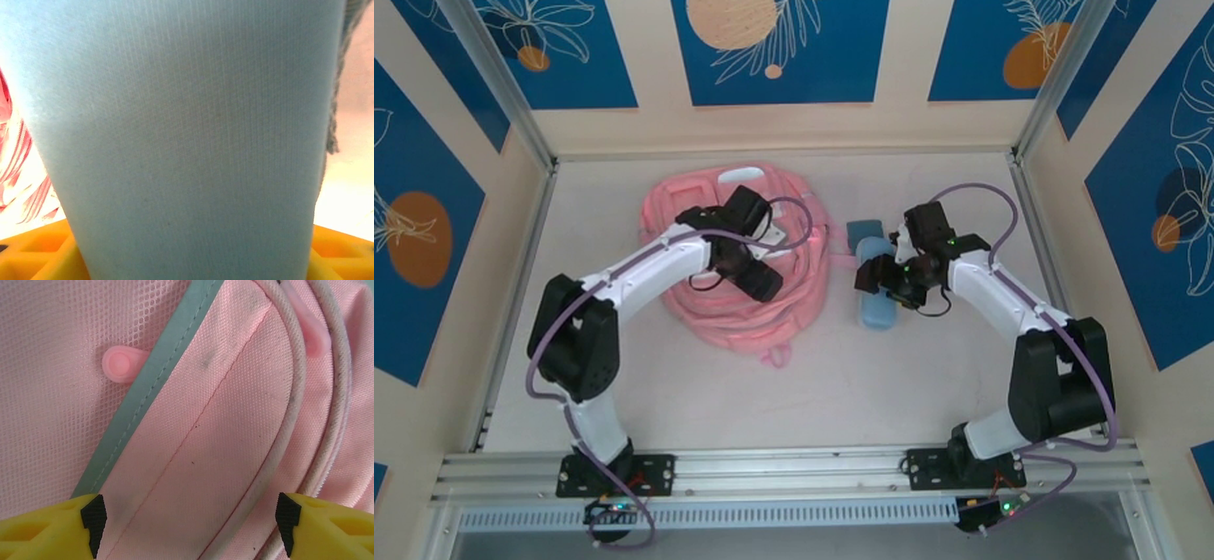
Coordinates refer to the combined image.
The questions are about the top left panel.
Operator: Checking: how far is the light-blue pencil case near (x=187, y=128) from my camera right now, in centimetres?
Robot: 4.9 centimetres.
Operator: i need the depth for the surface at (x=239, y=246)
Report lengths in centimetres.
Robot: 5.5 centimetres.
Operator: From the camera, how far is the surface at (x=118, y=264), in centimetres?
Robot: 5.8 centimetres.
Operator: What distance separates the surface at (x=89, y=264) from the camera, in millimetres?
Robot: 64 millimetres.
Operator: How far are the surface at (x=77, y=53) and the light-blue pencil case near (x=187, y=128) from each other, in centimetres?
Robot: 2.7 centimetres.
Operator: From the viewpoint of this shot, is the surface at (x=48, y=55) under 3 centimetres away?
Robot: No.
